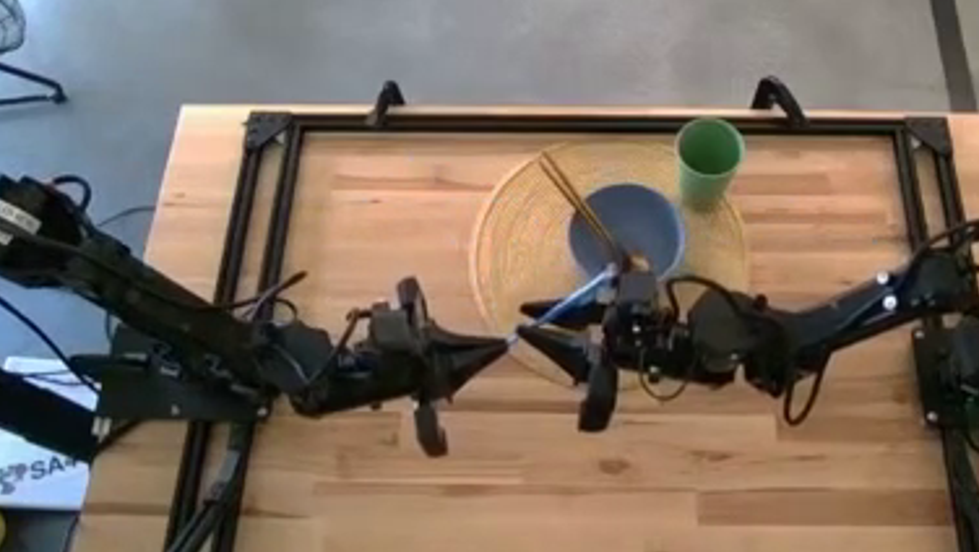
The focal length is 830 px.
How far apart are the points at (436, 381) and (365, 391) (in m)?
0.069
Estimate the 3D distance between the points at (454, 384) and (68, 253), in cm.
37.1
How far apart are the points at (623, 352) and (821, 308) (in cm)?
18.9
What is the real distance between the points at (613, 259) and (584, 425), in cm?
17.4
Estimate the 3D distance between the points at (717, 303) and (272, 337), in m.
0.399
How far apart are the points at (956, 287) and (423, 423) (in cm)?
48.1
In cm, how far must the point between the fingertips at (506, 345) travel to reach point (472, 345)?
3.4
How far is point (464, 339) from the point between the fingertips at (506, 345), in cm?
4.2
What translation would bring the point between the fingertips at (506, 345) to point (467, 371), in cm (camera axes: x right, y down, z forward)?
-3.9, 2.6, -0.3
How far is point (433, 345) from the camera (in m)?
0.830
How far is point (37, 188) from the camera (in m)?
0.718
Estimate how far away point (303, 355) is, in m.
0.734
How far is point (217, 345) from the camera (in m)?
0.779
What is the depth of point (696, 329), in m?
0.749
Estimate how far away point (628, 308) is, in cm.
74.6
